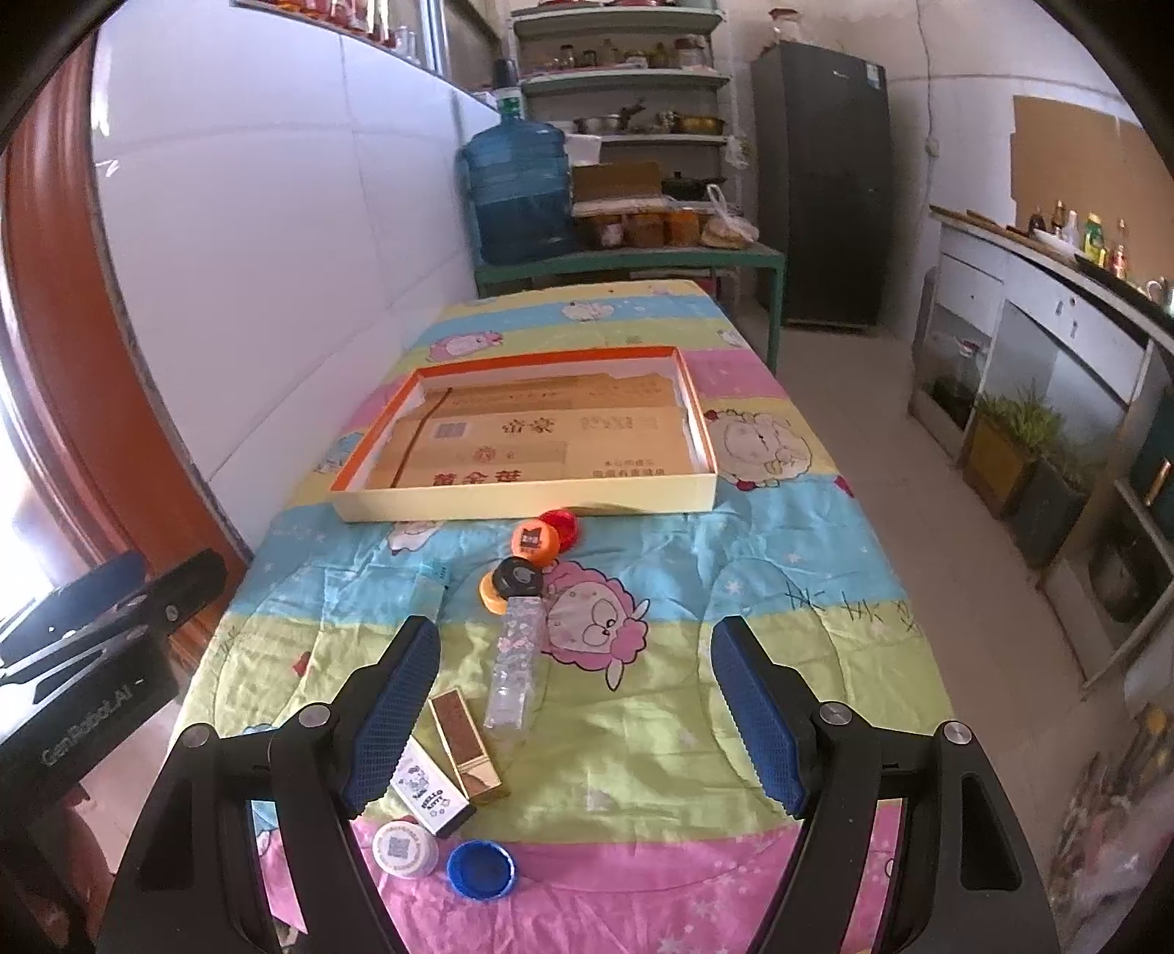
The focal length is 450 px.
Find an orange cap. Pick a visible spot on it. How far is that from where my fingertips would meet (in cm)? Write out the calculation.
Where the fingertips would meet: at (582, 627), depth ≈ 12.9 cm
Orange cap: at (536, 541), depth ≈ 28.5 cm
Forward = object depth - fingertip depth = 28.5 - 12.9 = 15.6 cm
Right of the fingertips ≈ -2.8 cm
Down from the fingertips ≈ -1.1 cm
Distance = √(forward² + right² + down²) = √(15.6² + (-2.8)² + (-1.1)²) = 15.9 cm
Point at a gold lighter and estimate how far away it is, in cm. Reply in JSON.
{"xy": [467, 750], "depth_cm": 18.6}
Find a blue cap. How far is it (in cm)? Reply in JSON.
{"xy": [483, 872], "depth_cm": 15.0}
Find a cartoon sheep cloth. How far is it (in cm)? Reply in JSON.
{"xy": [596, 630], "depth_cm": 25.1}
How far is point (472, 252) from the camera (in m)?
1.014
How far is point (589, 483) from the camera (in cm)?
30.2
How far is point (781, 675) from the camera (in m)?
0.084
